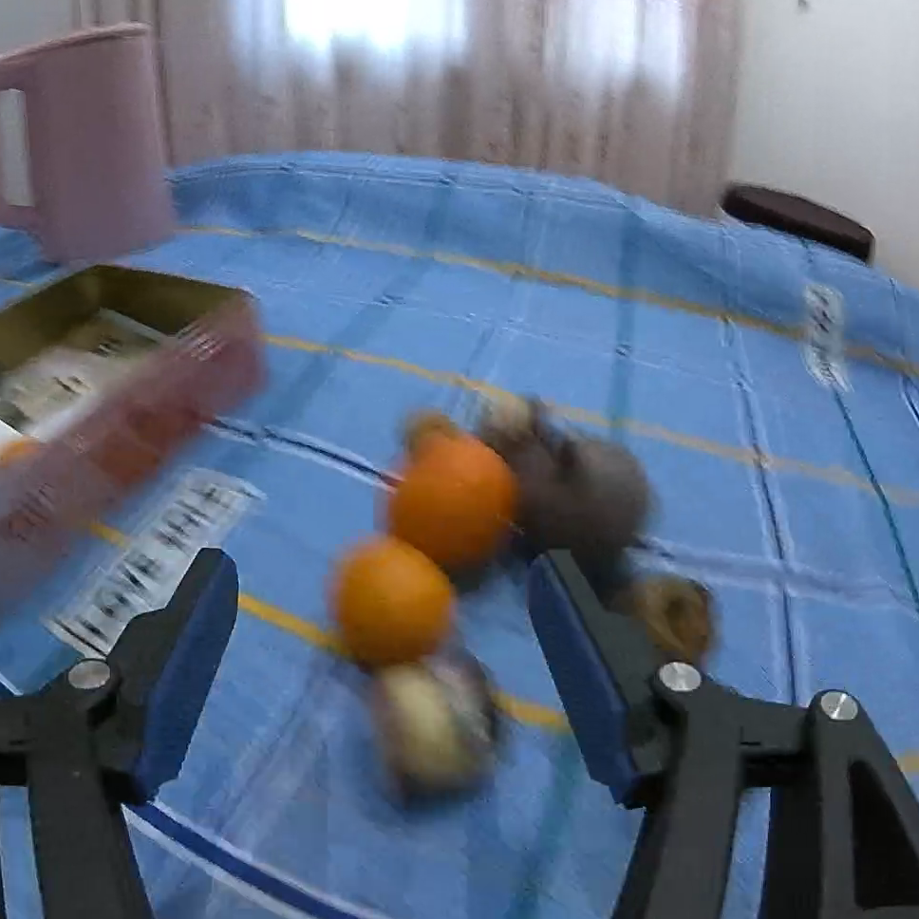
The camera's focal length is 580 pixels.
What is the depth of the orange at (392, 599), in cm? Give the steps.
Real size ≈ 3.5 cm
Opposite edges: (334, 620), (447, 580)
Apparent size = √((447 − 334)² + (620 − 580)²) = 120 px
Depth = focal length × real size ÷ apparent size = 580 × 3.5 ÷ 120 = 16.9 cm
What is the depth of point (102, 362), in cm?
31.6
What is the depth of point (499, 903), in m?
0.102
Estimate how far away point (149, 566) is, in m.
0.195
